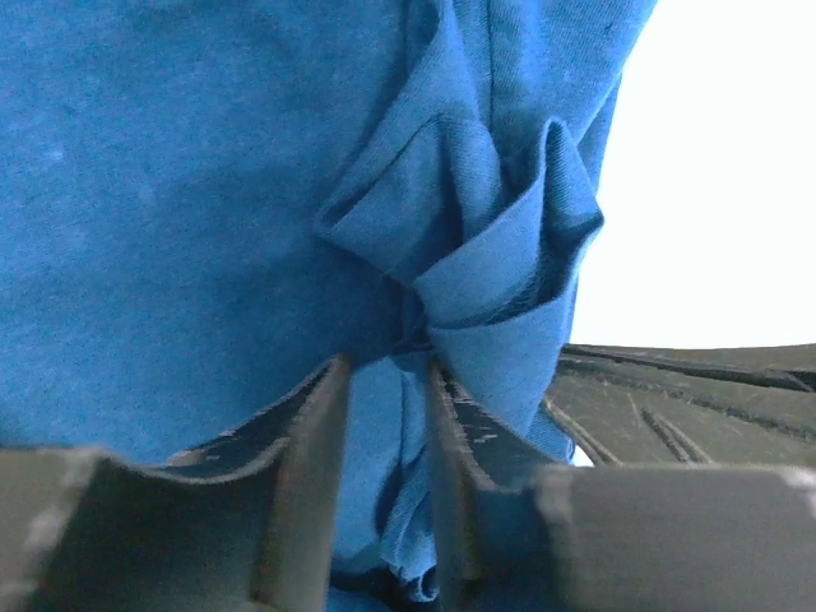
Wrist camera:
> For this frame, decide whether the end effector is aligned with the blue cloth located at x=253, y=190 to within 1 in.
No
